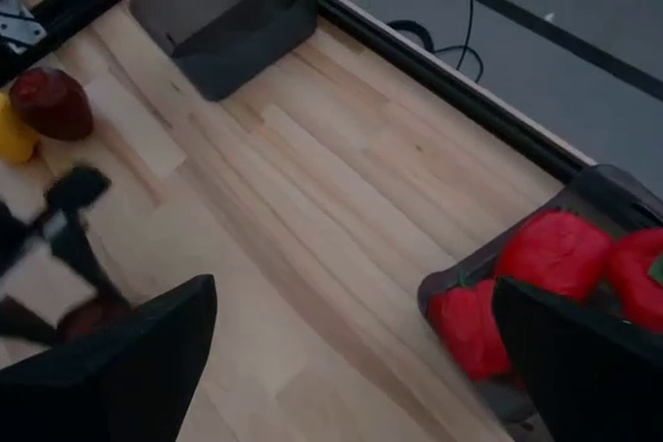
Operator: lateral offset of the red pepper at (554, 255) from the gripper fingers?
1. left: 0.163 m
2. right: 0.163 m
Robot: 2. right: 0.163 m
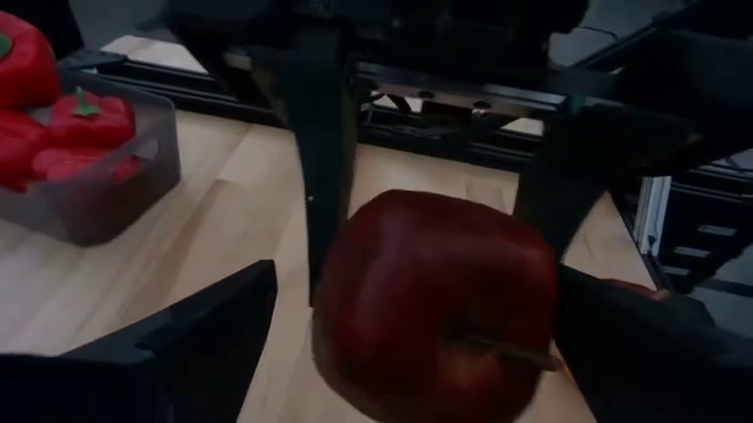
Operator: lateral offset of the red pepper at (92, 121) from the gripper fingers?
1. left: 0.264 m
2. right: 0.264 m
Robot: 1. left: 0.264 m
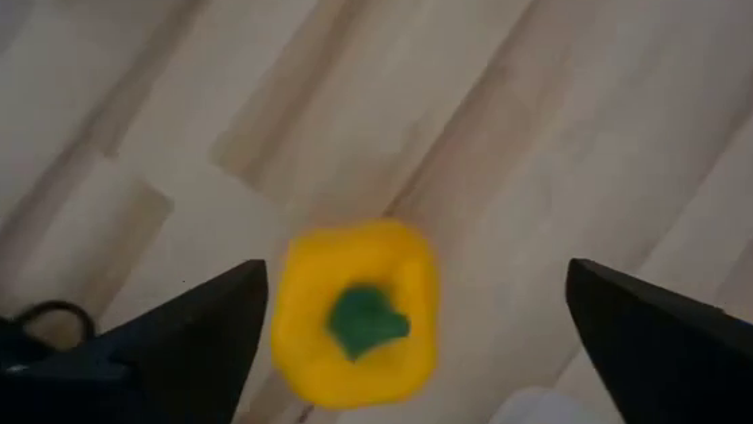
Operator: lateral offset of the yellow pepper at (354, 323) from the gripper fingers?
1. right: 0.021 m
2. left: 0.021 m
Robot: 2. left: 0.021 m
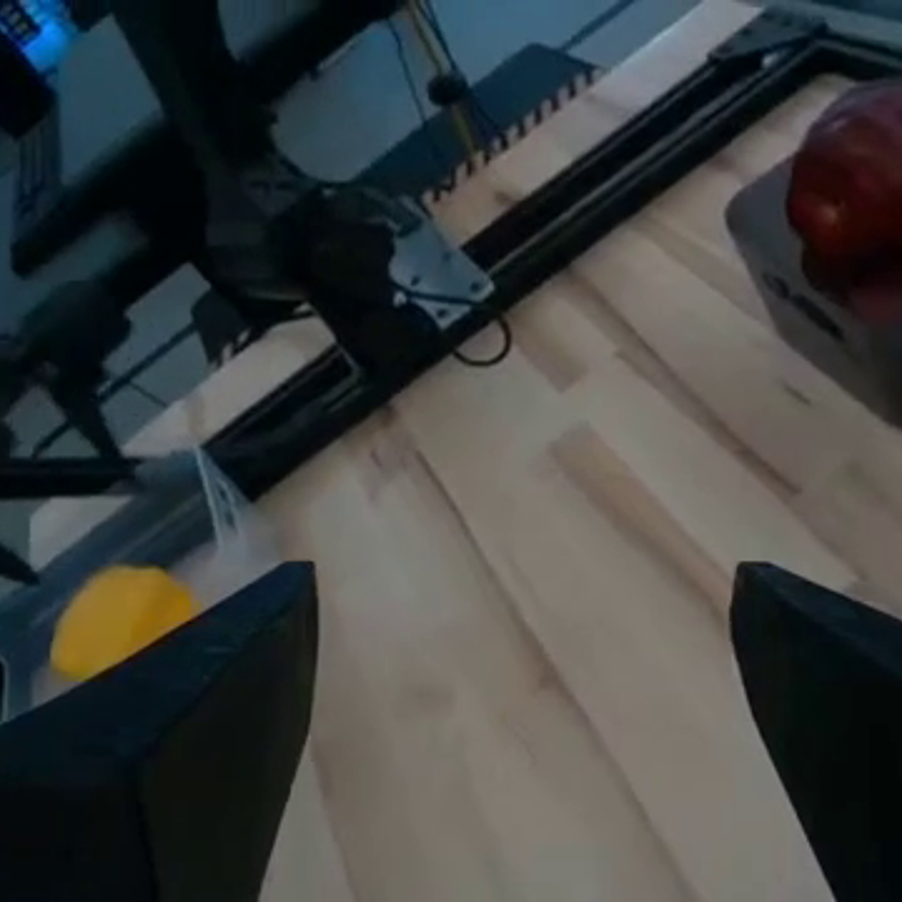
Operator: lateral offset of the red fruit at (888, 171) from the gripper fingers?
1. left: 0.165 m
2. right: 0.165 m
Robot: 2. right: 0.165 m
